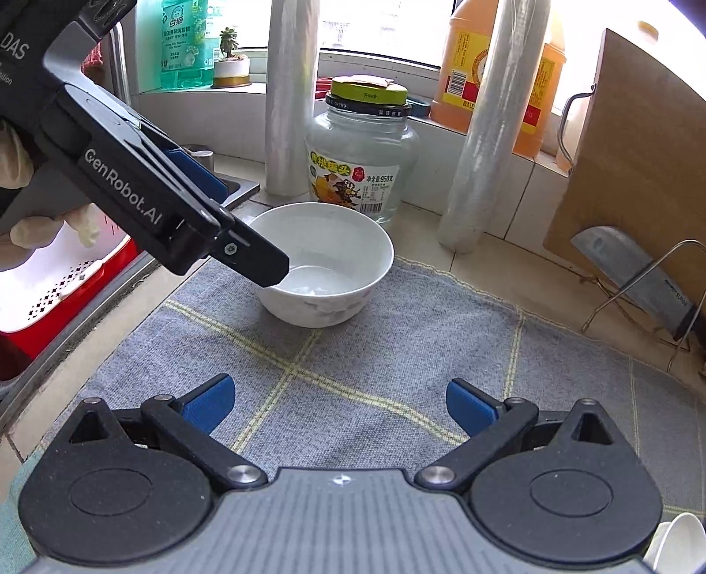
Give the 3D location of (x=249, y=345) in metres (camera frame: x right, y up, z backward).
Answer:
(-0.064, -0.029, -0.219)

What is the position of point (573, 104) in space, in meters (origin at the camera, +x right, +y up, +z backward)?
(0.242, 0.207, -0.234)

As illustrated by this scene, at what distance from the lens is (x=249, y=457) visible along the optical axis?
0.165 meters

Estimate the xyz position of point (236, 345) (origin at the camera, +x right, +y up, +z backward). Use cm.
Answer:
(-7.3, -3.0, -21.6)

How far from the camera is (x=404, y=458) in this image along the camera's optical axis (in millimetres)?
175

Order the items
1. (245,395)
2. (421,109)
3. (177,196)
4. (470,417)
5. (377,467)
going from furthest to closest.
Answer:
(421,109)
(245,395)
(377,467)
(470,417)
(177,196)

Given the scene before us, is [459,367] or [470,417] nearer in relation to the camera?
[470,417]

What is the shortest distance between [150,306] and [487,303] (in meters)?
0.286

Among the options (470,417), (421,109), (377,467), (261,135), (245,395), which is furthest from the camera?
(261,135)

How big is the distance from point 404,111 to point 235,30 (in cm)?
35.5

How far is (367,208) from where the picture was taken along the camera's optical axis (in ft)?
1.022

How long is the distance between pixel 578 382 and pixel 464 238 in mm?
183

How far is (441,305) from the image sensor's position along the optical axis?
0.876ft

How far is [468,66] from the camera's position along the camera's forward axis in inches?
10.55

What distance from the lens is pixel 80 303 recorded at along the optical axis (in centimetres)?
21.8

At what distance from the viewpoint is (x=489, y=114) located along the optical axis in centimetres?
23.6

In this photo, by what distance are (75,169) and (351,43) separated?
1.647 feet

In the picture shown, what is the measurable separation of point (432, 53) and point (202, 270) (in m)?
0.434

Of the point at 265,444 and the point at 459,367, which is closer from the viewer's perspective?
the point at 265,444

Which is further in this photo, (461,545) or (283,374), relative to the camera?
(283,374)

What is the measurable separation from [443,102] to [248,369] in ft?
1.112

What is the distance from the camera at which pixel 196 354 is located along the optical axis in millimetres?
208

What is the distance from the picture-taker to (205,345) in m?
0.212
